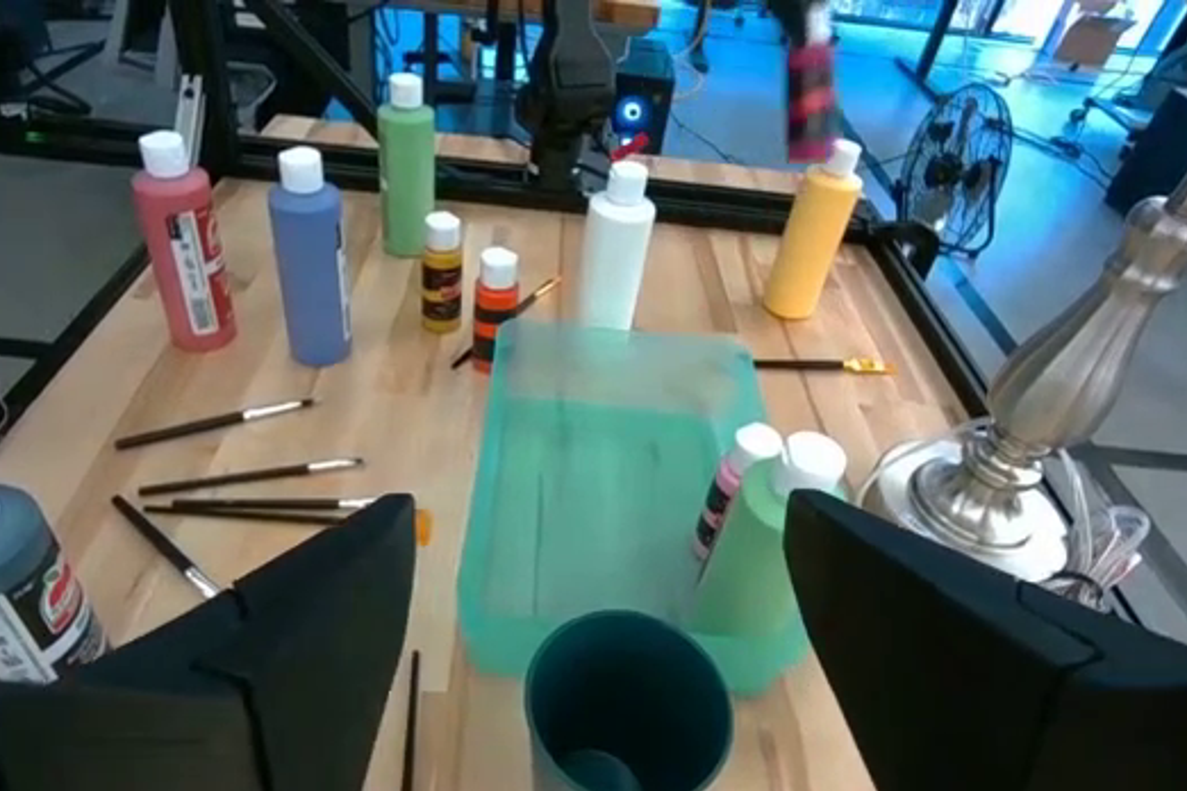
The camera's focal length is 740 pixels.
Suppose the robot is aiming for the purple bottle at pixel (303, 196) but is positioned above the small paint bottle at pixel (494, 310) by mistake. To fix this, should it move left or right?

left

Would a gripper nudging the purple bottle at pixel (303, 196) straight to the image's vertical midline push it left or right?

right

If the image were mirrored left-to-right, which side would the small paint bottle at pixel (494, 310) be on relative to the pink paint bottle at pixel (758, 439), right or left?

right

